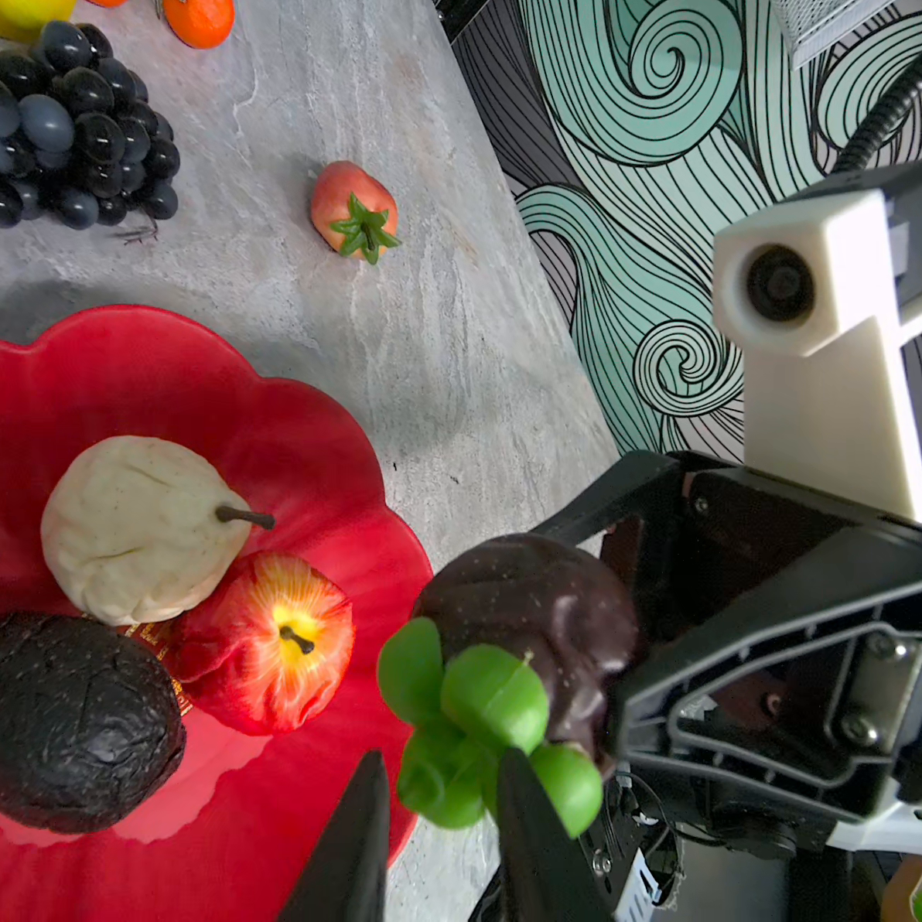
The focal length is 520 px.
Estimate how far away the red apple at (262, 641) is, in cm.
19.9
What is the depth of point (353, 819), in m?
0.075
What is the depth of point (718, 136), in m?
0.550
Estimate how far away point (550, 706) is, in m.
0.098
